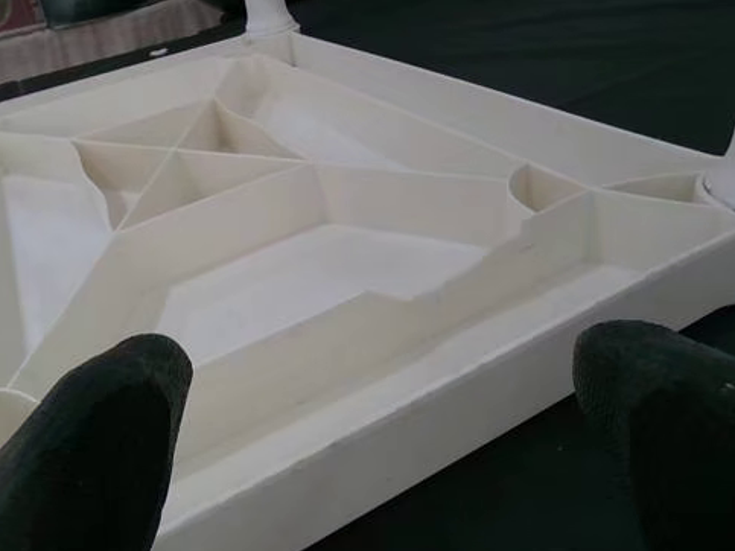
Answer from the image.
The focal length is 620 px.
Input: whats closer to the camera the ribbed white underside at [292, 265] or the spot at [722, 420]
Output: The spot at [722, 420].
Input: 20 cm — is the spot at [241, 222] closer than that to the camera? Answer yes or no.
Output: No.
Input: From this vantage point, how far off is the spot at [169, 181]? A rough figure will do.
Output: About 34 cm.
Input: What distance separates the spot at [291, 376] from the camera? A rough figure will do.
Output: About 21 cm.
